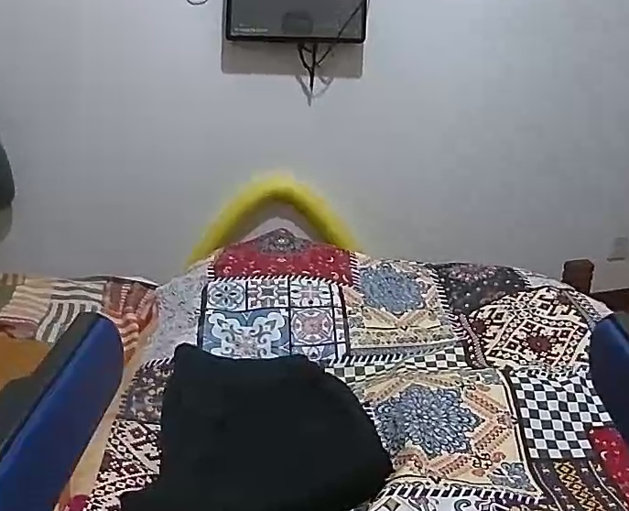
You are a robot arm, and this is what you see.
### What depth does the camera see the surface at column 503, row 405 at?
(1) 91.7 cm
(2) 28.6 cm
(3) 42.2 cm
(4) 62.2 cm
(4) 62.2 cm

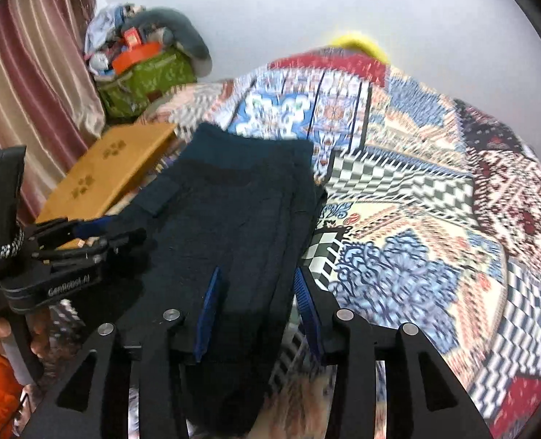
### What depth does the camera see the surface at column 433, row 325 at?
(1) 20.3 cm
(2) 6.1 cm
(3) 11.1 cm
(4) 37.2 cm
(3) 11.1 cm

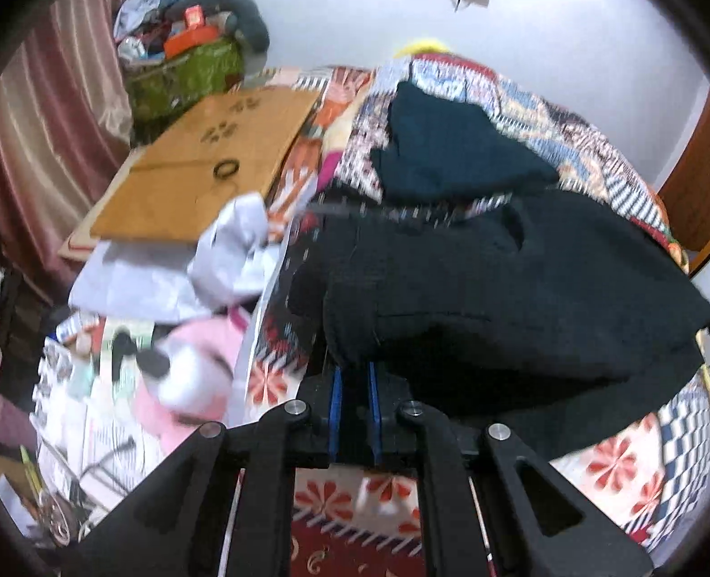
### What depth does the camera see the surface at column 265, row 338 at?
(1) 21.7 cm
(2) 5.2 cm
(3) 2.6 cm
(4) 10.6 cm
(1) 21.7 cm

